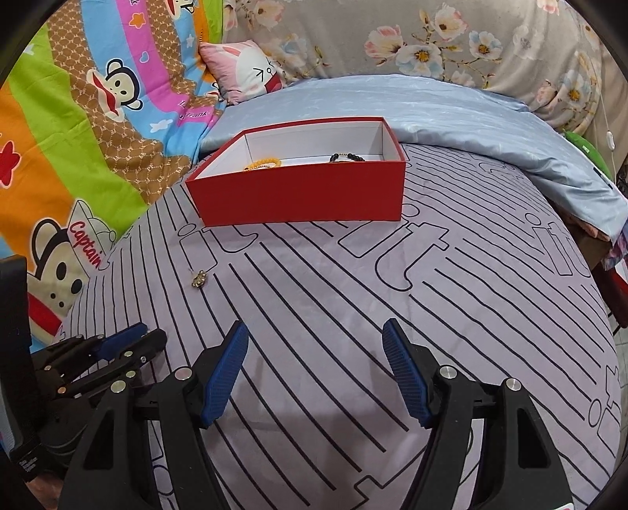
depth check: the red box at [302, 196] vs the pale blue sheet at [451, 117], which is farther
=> The pale blue sheet.
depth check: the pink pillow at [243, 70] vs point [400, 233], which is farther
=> The pink pillow at [243, 70].
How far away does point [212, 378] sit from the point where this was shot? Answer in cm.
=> 7.4cm.
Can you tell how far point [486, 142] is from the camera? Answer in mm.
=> 327mm.
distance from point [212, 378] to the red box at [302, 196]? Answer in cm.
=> 19.2cm.
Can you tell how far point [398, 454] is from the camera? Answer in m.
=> 0.103m.
